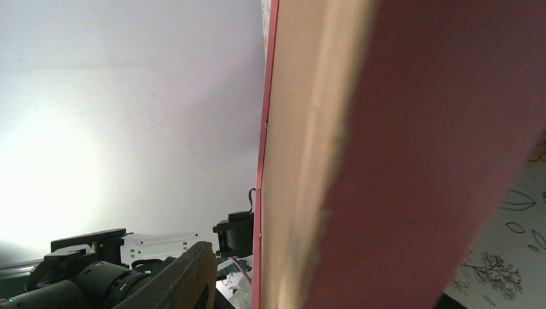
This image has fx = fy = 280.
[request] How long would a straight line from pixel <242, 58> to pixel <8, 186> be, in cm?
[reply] 71.9 cm or so.
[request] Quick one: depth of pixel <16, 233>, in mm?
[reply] It's about 800 mm away.
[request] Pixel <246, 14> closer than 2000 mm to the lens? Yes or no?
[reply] Yes.
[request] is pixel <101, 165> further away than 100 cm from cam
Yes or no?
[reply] No.
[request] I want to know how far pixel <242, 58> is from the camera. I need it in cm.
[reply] Close to 72.4 cm.
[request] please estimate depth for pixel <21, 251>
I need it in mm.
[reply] Close to 827 mm.
